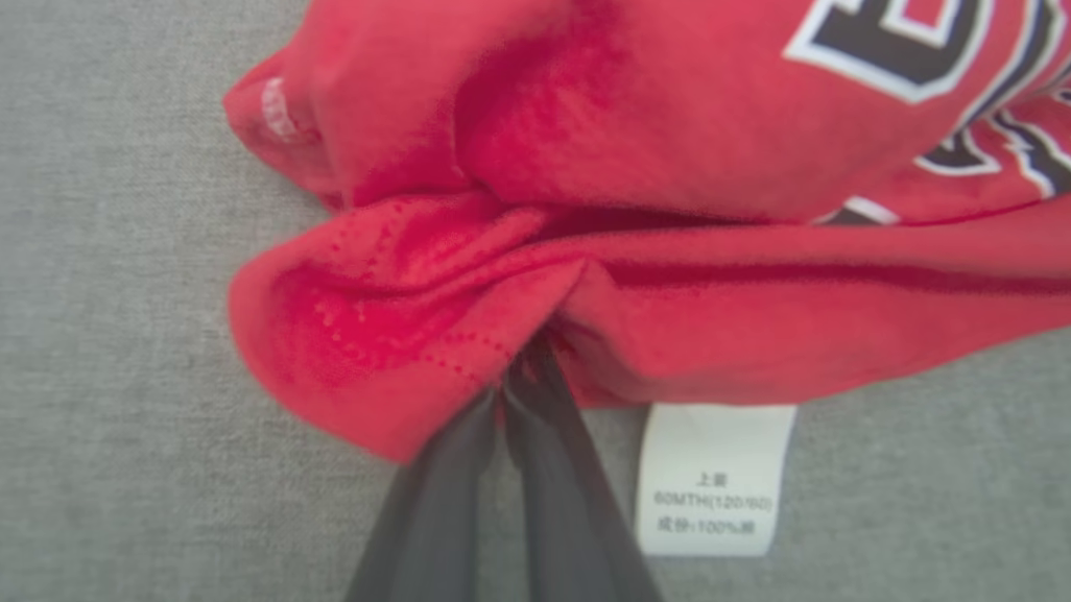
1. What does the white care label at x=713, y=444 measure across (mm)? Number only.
28
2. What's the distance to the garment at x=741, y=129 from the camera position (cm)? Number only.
6.8
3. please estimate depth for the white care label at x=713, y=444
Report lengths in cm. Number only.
10.0
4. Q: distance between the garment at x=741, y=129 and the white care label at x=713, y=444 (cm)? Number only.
6.2
